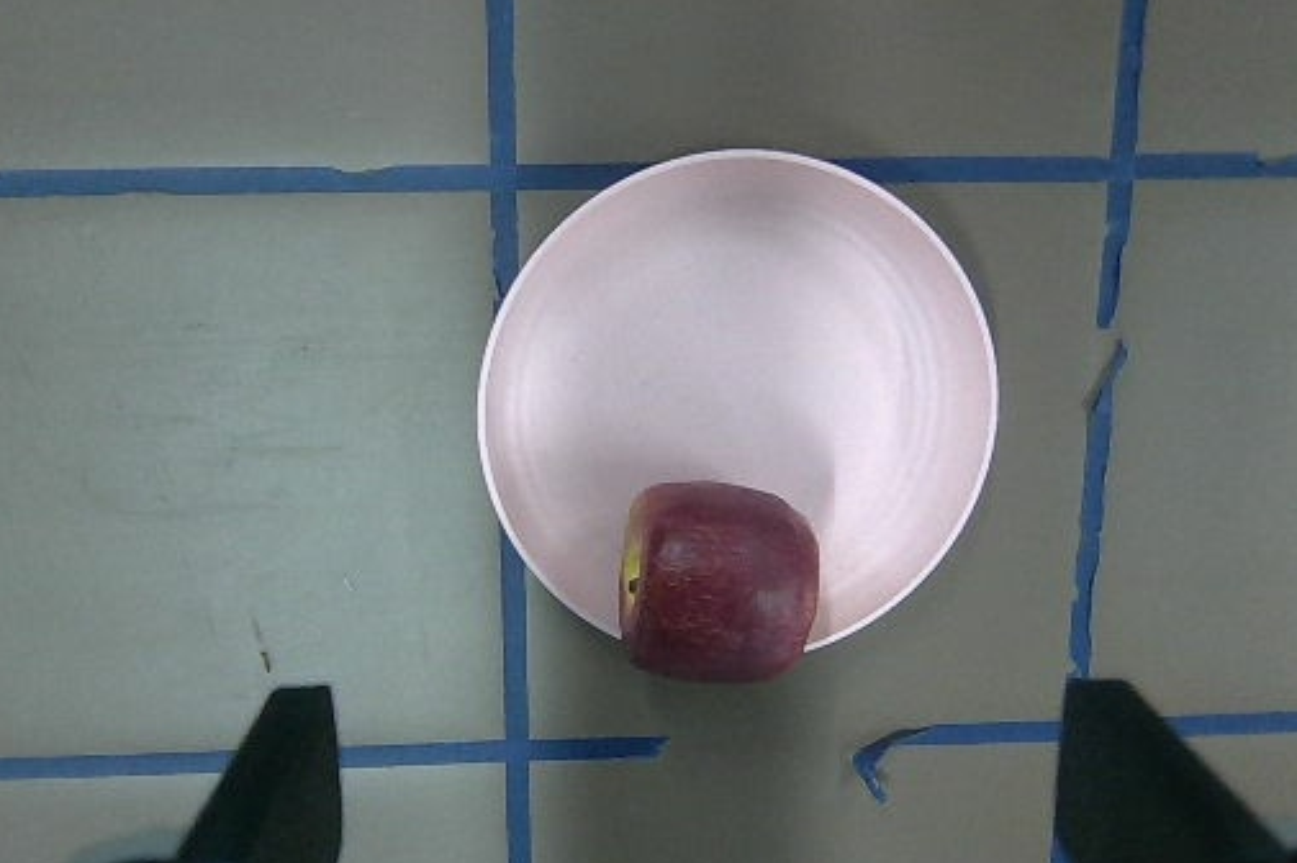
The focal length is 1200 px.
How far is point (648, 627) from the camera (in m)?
0.421
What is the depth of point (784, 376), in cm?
47.8
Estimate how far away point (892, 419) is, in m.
0.483
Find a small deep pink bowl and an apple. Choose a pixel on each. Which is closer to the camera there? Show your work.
Small deep pink bowl: at (746, 317), depth ≈ 47.2 cm
Apple: at (717, 599), depth ≈ 41.2 cm
Depths: 41.2 < 47.2
Closer to the camera: apple
